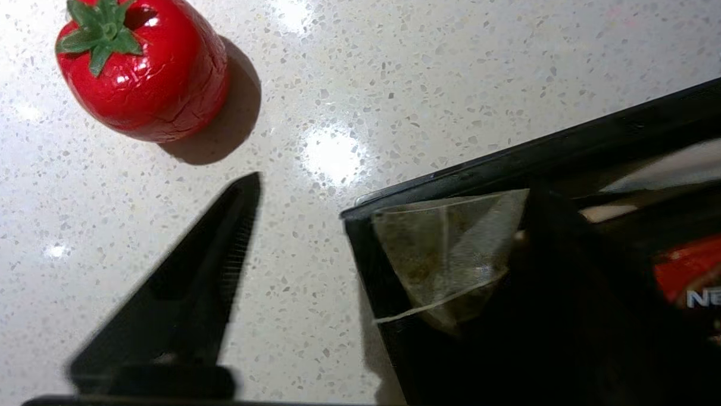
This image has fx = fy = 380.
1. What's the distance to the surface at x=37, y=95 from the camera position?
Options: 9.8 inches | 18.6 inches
9.8 inches
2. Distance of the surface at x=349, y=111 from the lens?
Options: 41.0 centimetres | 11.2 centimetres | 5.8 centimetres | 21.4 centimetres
21.4 centimetres
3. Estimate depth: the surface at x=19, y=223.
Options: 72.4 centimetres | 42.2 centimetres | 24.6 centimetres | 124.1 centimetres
24.6 centimetres
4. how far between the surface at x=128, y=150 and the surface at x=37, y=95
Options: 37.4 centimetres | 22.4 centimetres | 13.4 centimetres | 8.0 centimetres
8.0 centimetres
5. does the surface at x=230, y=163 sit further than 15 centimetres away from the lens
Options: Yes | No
Yes
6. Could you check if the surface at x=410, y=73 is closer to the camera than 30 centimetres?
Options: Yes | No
Yes
